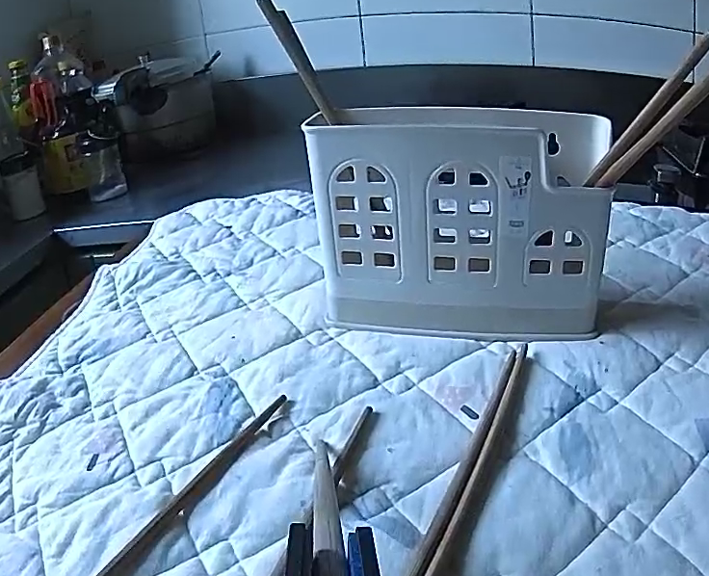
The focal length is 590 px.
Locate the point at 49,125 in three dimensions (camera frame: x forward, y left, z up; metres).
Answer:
(0.894, 0.508, 0.297)

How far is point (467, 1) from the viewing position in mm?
1041

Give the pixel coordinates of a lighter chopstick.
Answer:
(324, 510)

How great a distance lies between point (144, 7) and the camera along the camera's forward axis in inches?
45.28

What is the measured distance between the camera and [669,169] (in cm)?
73.1

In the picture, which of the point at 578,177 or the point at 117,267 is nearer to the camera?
the point at 578,177

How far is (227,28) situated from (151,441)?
3.467ft

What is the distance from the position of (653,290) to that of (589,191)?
0.157m

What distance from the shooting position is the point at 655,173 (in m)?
0.739

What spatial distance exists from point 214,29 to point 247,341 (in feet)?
3.198

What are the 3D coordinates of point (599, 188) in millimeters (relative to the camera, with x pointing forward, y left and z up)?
(340, -149, 66)

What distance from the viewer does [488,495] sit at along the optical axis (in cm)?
26.7

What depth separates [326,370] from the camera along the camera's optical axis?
1.219 feet

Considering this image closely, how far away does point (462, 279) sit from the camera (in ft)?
1.250

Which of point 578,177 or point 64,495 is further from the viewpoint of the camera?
point 578,177

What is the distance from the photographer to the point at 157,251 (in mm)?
587

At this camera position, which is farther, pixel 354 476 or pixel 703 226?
pixel 703 226

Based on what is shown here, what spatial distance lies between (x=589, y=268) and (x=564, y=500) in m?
0.164
